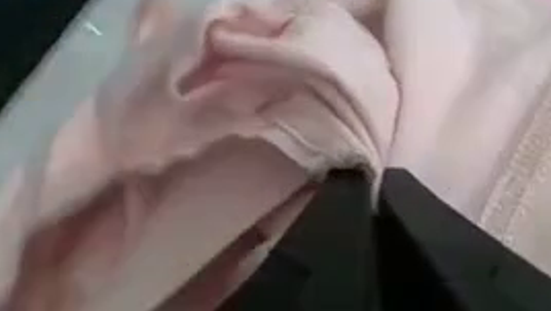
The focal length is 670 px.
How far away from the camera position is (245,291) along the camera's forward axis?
0.068m

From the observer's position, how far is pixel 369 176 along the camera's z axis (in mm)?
102

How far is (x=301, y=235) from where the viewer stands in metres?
0.080

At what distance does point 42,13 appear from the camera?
0.279m

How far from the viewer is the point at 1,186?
0.236 meters

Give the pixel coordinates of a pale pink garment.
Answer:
(510, 134)

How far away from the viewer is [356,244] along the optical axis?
0.078 meters

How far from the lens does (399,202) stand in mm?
89

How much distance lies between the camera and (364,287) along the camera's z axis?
68 mm
